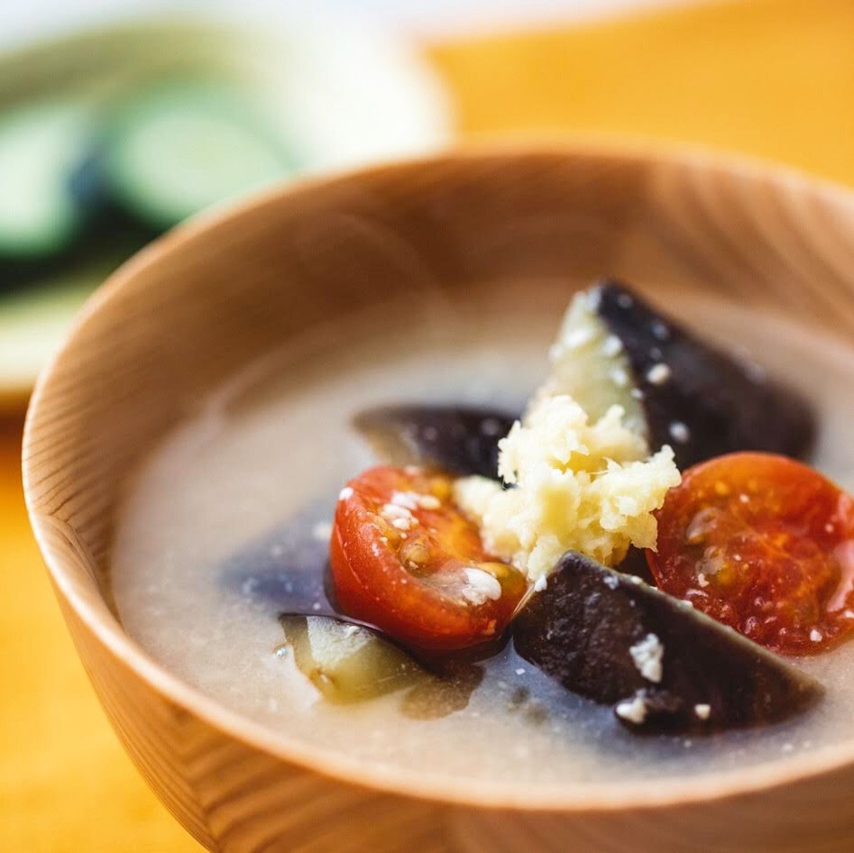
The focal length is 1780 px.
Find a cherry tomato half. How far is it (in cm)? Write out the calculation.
Position in the image: (418, 562)
Opposite edges: (343, 490), (494, 637)
Span in pixels = sqrt((494 - 343)^2 + (637 - 490)^2) = 211 px
Actual span: about 2.6 cm
Depth = focal length * actual span / span in pixels = 1780 * 2.6 / 211 = 21.9 cm
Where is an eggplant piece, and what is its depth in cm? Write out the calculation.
Position in the image: (654, 655)
Opposite edges: (524, 606), (803, 709)
Span in pixels = sqrt((803 - 524)^2 + (709 - 606)^2) = 297 px
Actual span: about 3.4 cm
Depth = focal length * actual span / span in pixels = 1780 * 3.4 / 297 = 20.4 cm
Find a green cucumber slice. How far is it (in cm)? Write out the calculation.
Position in the image: (189, 151)
Opposite edges: (105, 165), (281, 140)
Span in pixels = sqrt((281 - 105)^2 + (165 - 140)^2) = 178 px
Actual span: about 3.8 cm
Depth = focal length * actual span / span in pixels = 1780 * 3.8 / 178 = 38.0 cm
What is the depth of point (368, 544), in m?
0.216
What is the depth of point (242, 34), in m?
0.411
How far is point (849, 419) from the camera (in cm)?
25.9
